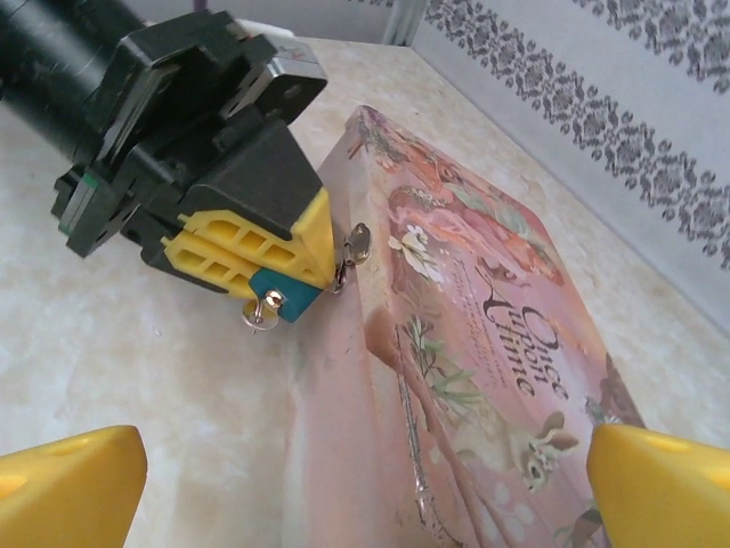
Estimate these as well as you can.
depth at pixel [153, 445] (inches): 9.2
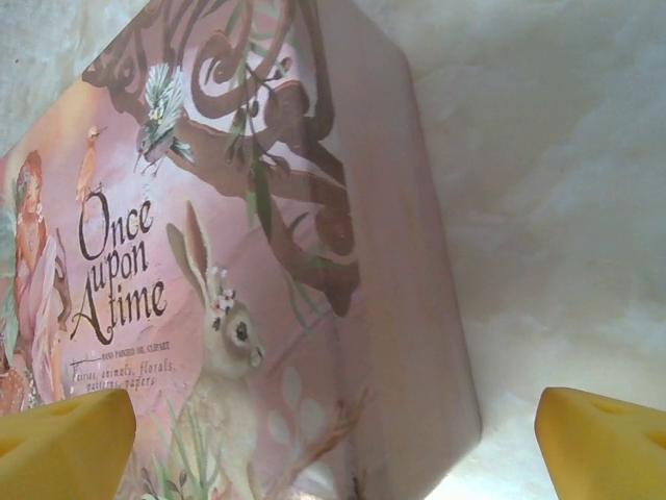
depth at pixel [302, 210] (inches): 3.8
